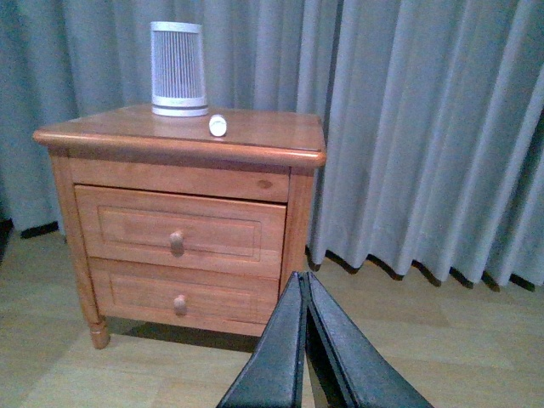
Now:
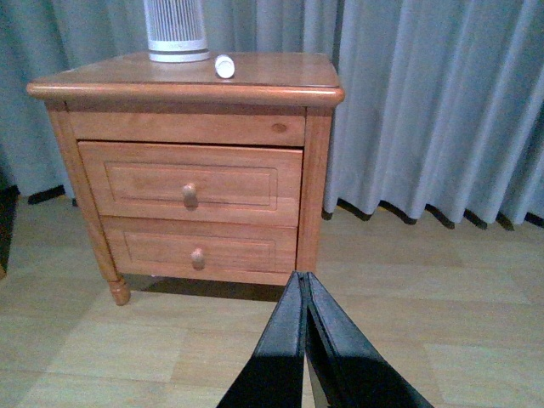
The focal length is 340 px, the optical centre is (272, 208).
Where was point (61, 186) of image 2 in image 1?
[55, 223]
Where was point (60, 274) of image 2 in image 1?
[42, 312]
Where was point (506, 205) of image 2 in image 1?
[491, 264]
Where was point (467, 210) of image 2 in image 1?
[452, 268]
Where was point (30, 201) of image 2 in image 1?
[22, 236]
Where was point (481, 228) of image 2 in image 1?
[467, 287]
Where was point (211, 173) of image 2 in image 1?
[198, 223]
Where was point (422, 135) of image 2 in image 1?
[408, 193]
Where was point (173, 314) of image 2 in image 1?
[151, 361]
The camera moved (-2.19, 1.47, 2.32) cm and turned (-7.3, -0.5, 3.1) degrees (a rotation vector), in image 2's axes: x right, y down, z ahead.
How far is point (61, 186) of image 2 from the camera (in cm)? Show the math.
Match in image 1: (55, 223)
Lens distortion: small
Corrected for the turn = (55, 223) rotated by (7.3, 0.5, -3.1) degrees = (59, 191)
Disparity in y = 191 - 186 = 5 px, too small to triangulate
Estimated depth: about 125.9 cm
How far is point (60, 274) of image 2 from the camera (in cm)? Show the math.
Match in image 1: (42, 312)
Lens distortion: small
Corrected for the turn = (42, 312) rotated by (7.3, 0.5, -3.1) degrees = (58, 277)
Disparity in y = 277 - 274 = 3 px, too small to triangulate
Estimated depth: about 86.8 cm
